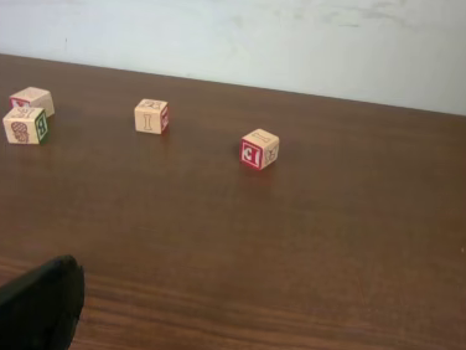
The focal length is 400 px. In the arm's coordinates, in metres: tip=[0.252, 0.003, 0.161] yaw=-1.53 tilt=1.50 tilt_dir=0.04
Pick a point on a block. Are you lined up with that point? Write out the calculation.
Block: pixel (260, 142)
Spot straight below the gripper: below the picture
Offset right in the picture ~ -0.004 m
Offset up in the picture ~ 0.304 m
Picture right, in the arm's axes = (cos(yaw), sin(yaw)) = (cos(-1.53), sin(-1.53)) = (0.041, -0.999)
Picture up, in the arm's axes = (-sin(yaw), cos(yaw)) = (0.999, 0.041)
Move = offset right * picture right + offset up * picture up = -0.004 * (0.041, -0.999) + 0.304 * (0.999, 0.041) = (0.304, 0.016) m
New position = tip + move = (0.252, 0.003) + (0.304, 0.016) = (0.556, 0.019) m
Distance to move = sqrt(0.304**2 + 0.016**2) = 0.304 m
Lined up (within 0.02 m)? 0.304 >= 0.02, so no
